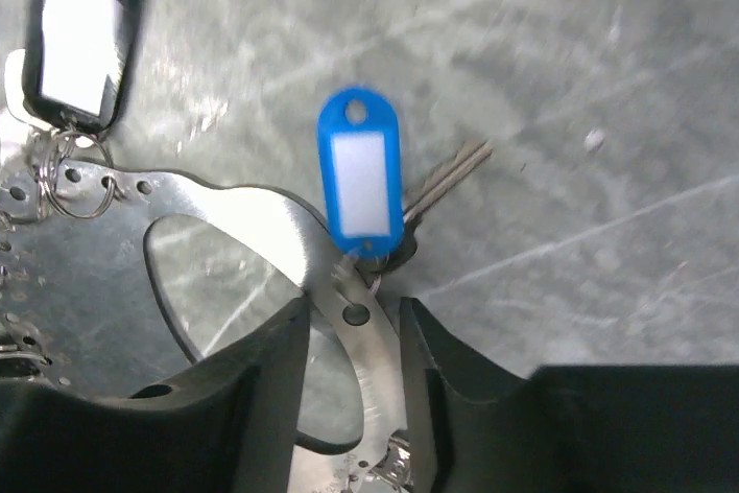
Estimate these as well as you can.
What's the left-right separation from the fingertips to the black-tagged key seen at (77, 52), in metres? Answer in JSON. Positive means right.

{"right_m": -0.069}

Depth to the black-tagged key seen at (77, 52), please. Use metres. Answer in JSON.

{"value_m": 0.113}

Forward gap along the tool axis between gripper tips and the blue-tagged key seen at (360, 178), in metres? Answer in JSON.

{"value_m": 0.013}

